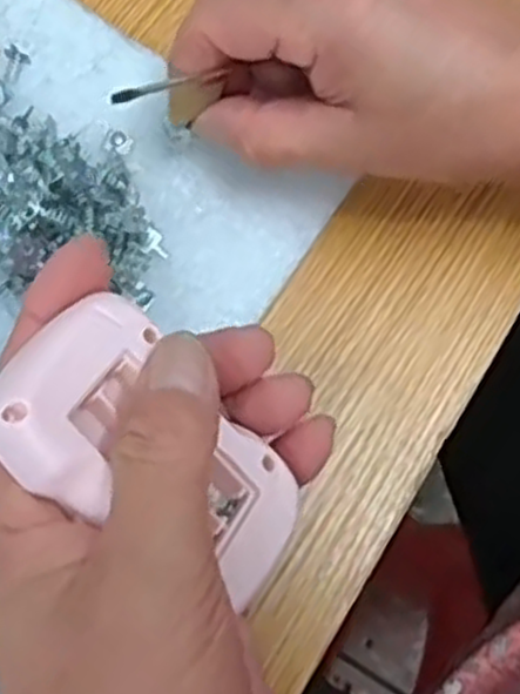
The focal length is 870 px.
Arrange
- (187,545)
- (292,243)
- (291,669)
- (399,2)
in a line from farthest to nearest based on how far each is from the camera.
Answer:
(292,243) → (291,669) → (399,2) → (187,545)

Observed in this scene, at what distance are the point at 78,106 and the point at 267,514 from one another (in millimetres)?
165

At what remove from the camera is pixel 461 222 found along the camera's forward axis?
0.328m

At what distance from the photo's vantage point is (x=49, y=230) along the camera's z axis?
283 millimetres

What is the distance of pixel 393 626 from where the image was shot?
1.021 meters

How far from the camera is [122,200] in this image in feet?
0.973

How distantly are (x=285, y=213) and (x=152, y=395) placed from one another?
0.115 meters

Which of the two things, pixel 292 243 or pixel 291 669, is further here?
pixel 292 243

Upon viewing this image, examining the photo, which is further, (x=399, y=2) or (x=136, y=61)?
(x=136, y=61)

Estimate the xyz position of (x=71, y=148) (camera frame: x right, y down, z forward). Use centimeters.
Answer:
(-6.7, -7.0, 30.0)

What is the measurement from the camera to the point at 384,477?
0.298 m

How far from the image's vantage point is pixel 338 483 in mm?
296

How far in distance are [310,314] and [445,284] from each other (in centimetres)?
5.2

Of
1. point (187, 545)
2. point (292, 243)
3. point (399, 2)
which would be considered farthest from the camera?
point (292, 243)

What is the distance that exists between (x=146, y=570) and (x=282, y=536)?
0.059m

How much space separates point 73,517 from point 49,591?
2.1 cm

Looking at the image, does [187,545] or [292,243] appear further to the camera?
[292,243]

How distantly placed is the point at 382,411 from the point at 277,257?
0.205ft

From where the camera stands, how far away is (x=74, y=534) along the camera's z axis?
8.49 inches

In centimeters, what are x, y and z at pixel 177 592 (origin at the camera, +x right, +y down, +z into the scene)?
(-1.7, 5.0, 19.1)

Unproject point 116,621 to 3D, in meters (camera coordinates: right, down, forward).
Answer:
(-0.030, 0.055, 0.191)

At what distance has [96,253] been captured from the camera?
0.799ft

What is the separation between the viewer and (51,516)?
0.219 m
